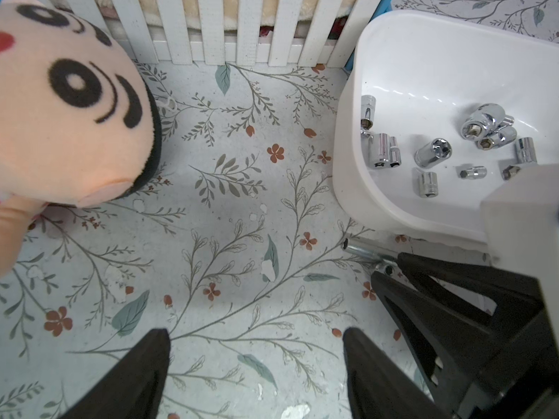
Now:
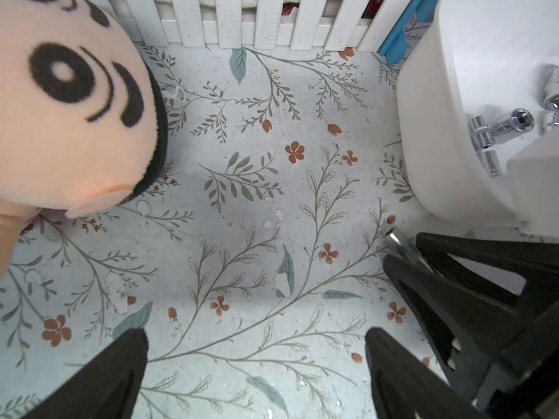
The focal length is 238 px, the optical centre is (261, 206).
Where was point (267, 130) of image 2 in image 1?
[250, 135]
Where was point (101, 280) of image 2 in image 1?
[101, 273]
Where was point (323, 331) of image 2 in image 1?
[306, 310]
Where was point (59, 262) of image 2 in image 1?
[60, 258]
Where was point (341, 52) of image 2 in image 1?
[313, 67]
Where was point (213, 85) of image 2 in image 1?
[201, 96]
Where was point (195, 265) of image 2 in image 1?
[188, 256]
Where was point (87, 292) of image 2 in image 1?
[87, 285]
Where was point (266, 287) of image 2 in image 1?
[253, 273]
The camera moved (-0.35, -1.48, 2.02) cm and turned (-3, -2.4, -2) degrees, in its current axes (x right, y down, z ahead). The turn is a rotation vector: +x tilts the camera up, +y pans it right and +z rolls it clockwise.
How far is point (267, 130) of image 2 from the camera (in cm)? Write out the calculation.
Same point in image 1: (250, 135)
Lens distortion: small
With the camera's turn undone = (250, 135) rotated by (3, 2.4, 2) degrees = (263, 121)
Shift in y = 121 - 130 = -9 px, too small to triangulate
Estimated depth ≈ 19.1 cm
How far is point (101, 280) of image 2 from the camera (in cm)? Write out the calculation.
Same point in image 1: (101, 273)
Lens distortion: small
With the camera's turn undone = (101, 273) rotated by (3, 2.4, 2) degrees = (115, 253)
Shift in y = 253 - 280 = -27 px
Pixels from centre = 253 - 206 = 47 px
Depth = (focal length * move down - pixels from centre * move ahead) / shift = (238 * (-1.48) - 47 * 2.02) / (-27) = (-352.24 - 94.94) / (-27) = -447.18 / (-27) = 16.6 cm
